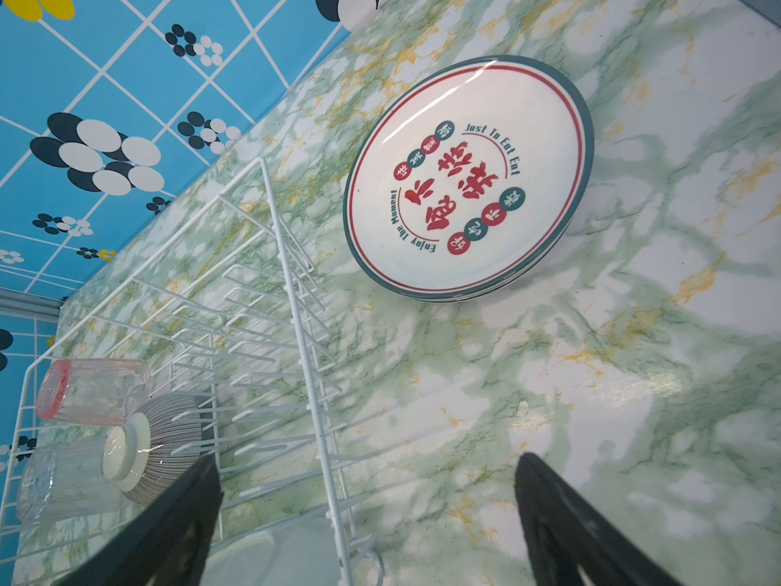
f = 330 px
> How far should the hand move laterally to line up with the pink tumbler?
12.7in to the left
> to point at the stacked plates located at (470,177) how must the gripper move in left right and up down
3.6in to the right; 1.5in up
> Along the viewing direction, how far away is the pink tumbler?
15.4in
